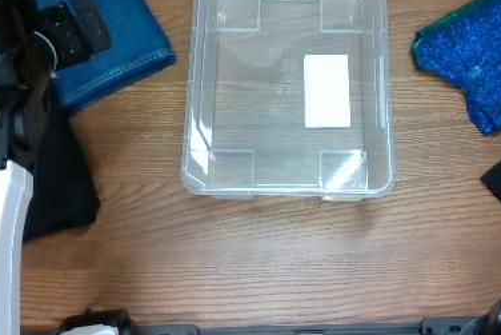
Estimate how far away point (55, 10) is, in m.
0.600
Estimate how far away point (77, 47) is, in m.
0.621
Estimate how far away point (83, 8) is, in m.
0.629
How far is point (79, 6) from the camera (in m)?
0.628
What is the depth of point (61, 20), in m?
0.606
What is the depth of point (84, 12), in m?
0.625
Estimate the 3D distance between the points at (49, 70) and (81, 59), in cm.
5.2
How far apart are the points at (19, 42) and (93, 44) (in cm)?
13.1
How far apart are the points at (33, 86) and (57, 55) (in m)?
0.123
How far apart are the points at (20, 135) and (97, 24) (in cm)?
19.6
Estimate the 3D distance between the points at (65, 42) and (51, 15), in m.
0.031
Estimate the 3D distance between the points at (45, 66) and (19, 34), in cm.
5.9
